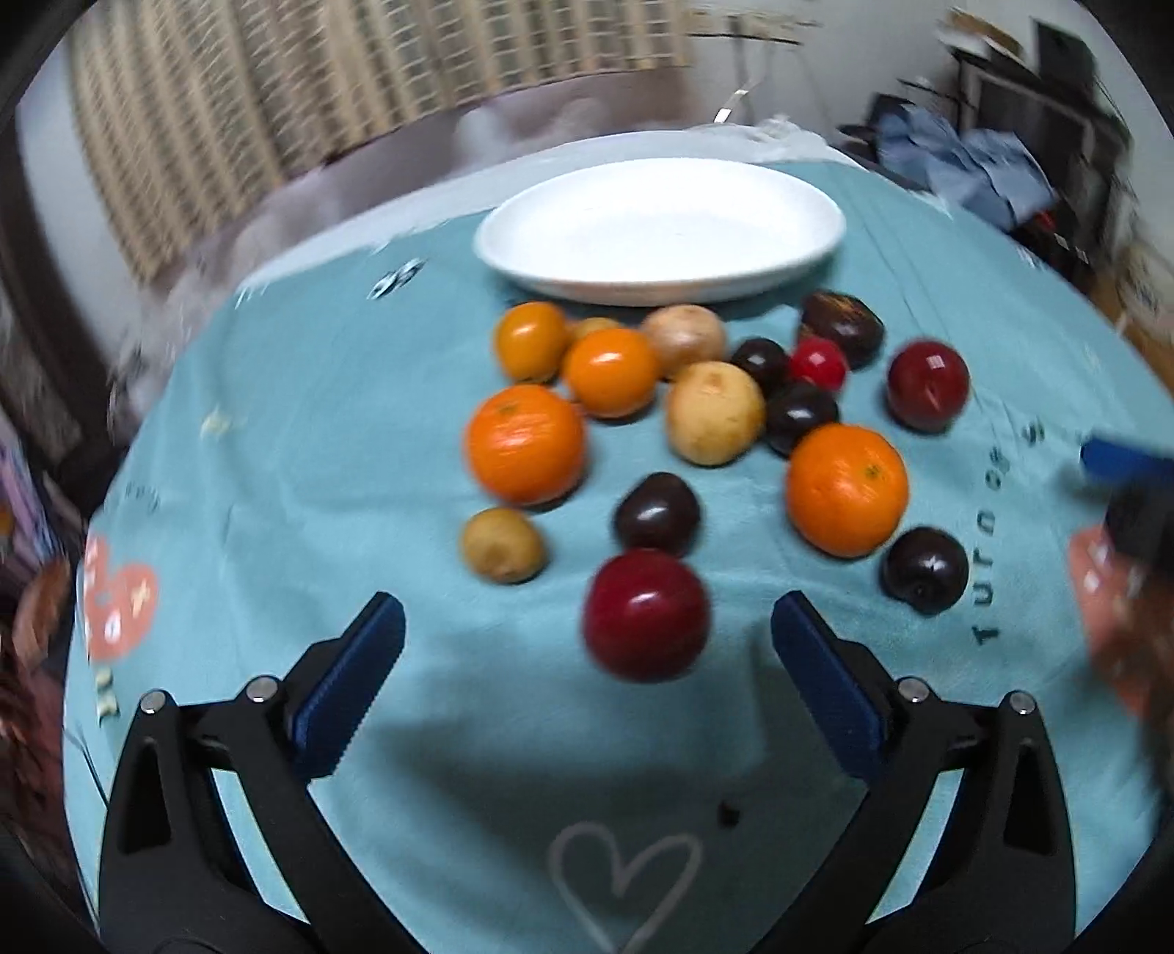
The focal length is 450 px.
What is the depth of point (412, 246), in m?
0.369
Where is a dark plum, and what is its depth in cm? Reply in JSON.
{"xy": [656, 514], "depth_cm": 14.3}
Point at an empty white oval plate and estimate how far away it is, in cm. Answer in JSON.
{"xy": [660, 228], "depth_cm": 30.4}
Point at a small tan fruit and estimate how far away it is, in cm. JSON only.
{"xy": [503, 545], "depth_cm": 14.7}
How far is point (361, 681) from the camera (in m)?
0.079
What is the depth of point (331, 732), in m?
0.063
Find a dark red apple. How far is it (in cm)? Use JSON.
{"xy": [646, 615], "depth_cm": 11.2}
